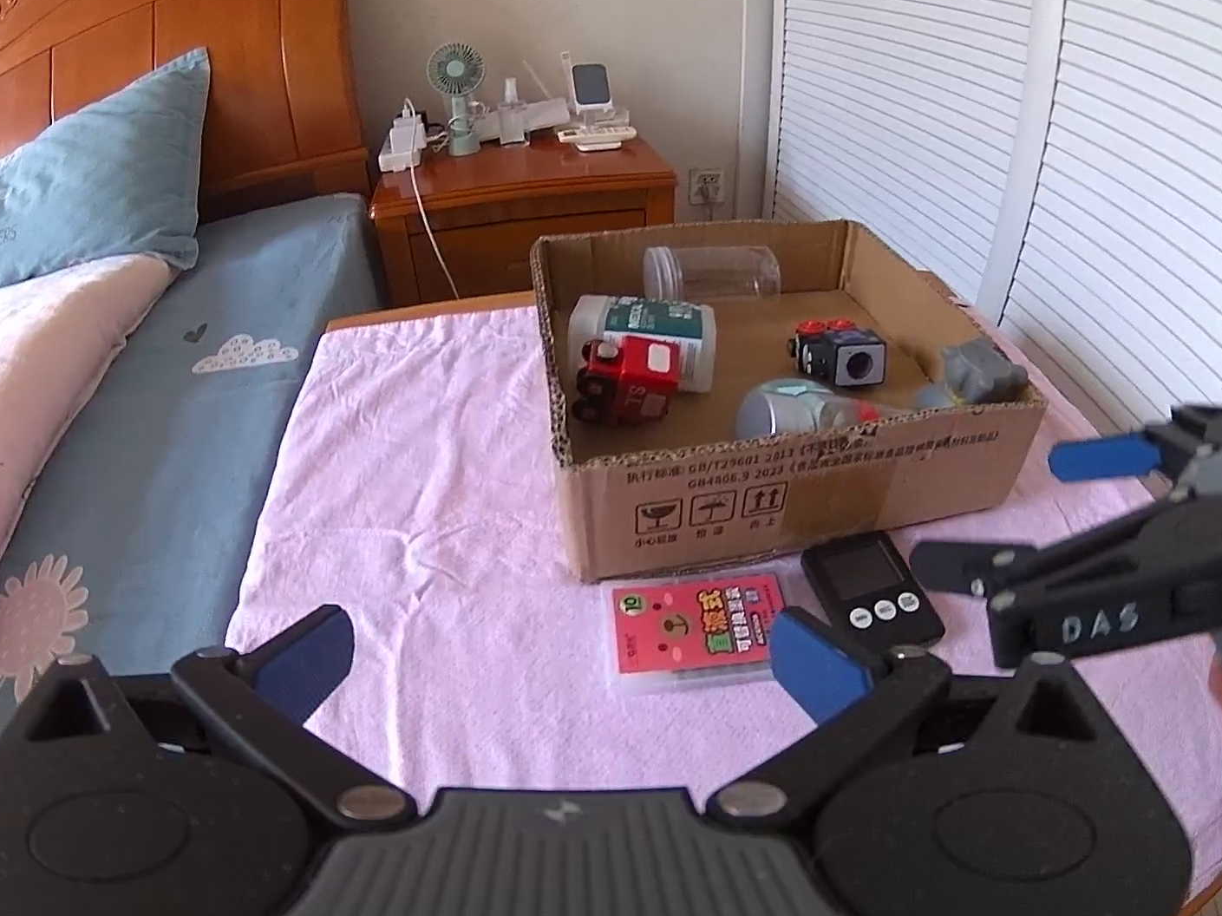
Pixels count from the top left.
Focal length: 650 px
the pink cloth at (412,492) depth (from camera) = 35.6 centimeters.
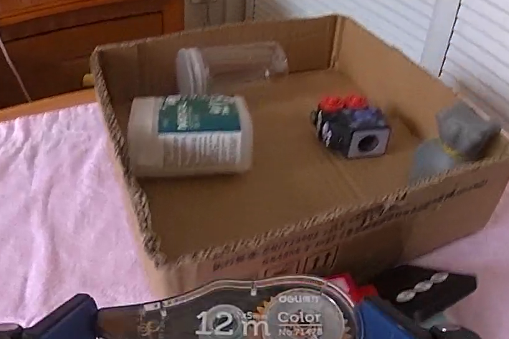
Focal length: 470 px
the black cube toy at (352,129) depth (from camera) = 33.4 centimeters.
